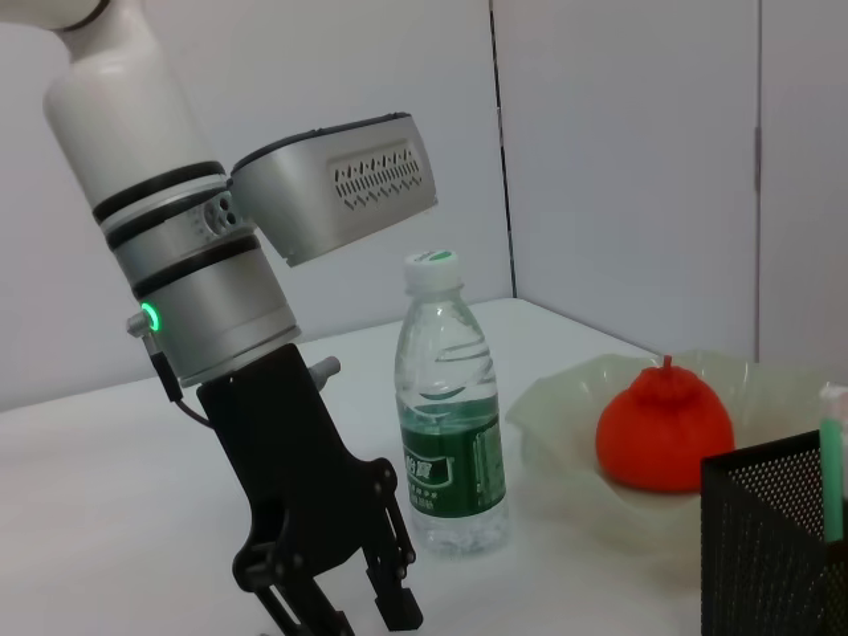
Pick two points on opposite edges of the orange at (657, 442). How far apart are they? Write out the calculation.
True size ≈ 8.6 cm
Edges: (621, 485), (707, 383)
Size in pixels = sqrt((707 - 621)^2 + (485 - 383)^2) = 133 px
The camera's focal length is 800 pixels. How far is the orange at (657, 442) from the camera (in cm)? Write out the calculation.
Depth = focal length * true size / size in pixels = 800 * 8.6 / 133 = 51.7 cm
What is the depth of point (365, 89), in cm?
87.2
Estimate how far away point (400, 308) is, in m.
0.956
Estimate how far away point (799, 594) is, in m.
0.286
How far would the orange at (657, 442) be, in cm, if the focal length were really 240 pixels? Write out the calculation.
Depth = focal length * true size / size in pixels = 240 * 8.6 / 133 = 15.5 cm
